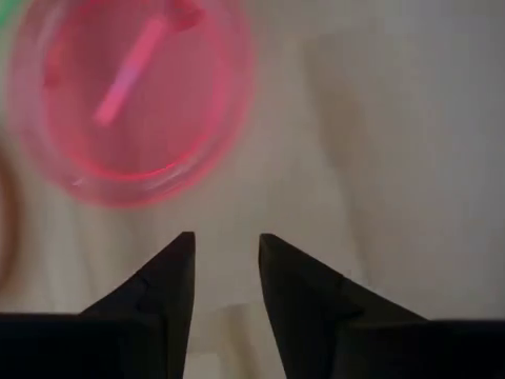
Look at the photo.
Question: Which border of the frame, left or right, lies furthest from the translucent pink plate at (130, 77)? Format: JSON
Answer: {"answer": "right"}

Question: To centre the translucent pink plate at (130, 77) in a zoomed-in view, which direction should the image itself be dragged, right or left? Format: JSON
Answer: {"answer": "right"}

